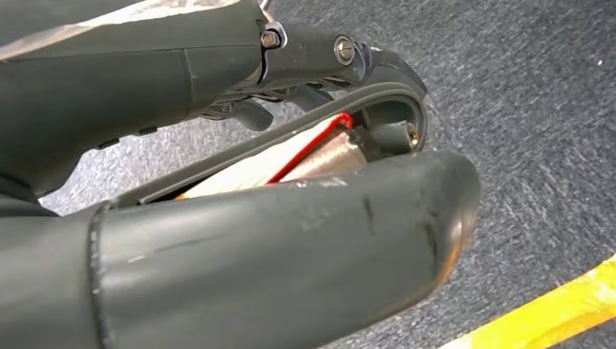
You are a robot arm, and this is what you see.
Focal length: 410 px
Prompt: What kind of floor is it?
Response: The floor is covered in speckled grey carpet.

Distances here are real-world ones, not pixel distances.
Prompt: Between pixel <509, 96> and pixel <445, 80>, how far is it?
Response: 0.116 m

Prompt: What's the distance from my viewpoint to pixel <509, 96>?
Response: 0.653 m

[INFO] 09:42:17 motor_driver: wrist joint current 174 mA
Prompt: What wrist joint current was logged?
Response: The logged wrist joint current was 174 mA.

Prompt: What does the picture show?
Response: Dark grey robotic gripper parts are seen close up above a speckled carpet, with a pale item with a red edge between them and a yellow strip in the corner.

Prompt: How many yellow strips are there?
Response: There is one yellow strip.

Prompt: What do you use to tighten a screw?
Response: A screwdriver

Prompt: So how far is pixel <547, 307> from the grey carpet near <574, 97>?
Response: 0.309 m

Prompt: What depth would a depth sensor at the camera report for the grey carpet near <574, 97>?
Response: 0.596 m

